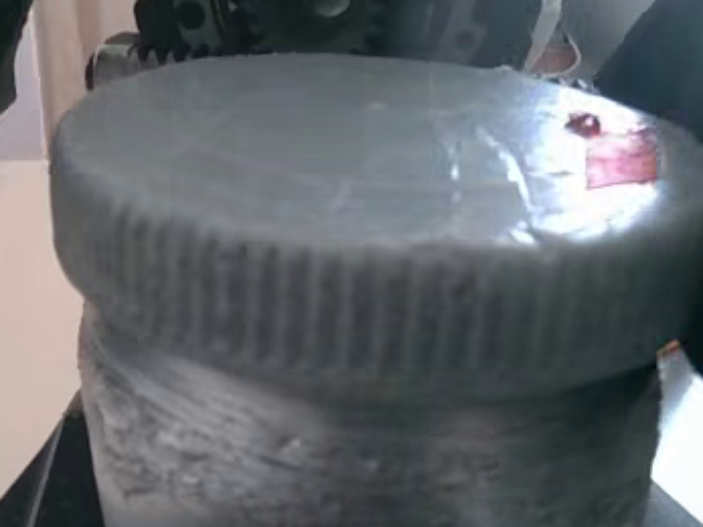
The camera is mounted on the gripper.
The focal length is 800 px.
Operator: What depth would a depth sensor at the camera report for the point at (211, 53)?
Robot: 9.4 cm.
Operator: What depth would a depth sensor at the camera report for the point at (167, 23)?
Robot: 9.4 cm.
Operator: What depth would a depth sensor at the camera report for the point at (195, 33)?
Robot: 9.3 cm.
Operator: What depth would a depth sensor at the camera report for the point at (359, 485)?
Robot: 5.3 cm.
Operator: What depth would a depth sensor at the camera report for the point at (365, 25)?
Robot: 9.0 cm.
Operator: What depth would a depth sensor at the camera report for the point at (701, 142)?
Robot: 6.7 cm.
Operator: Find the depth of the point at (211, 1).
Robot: 9.1 cm.
